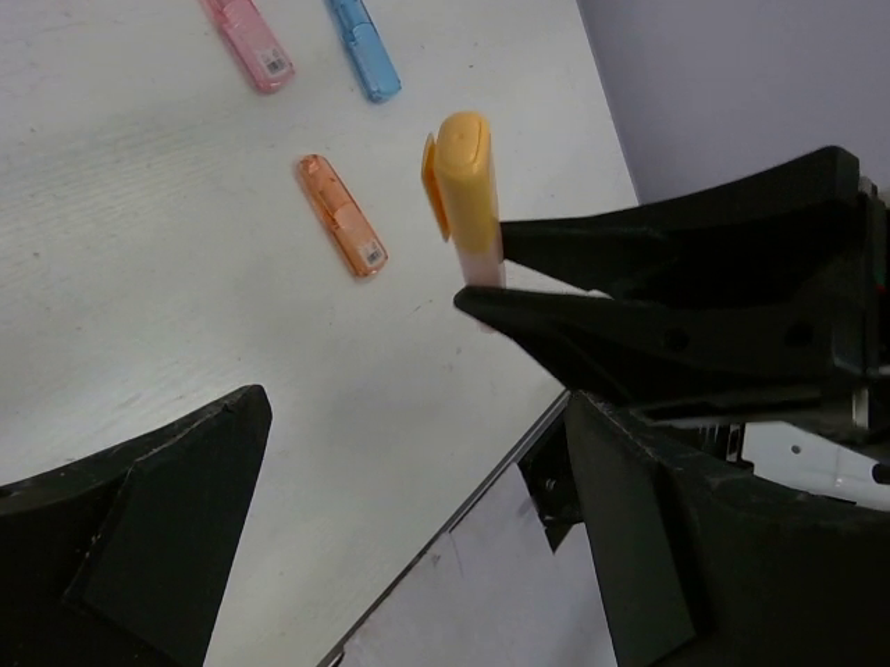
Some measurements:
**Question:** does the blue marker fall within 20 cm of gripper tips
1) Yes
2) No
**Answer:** 2

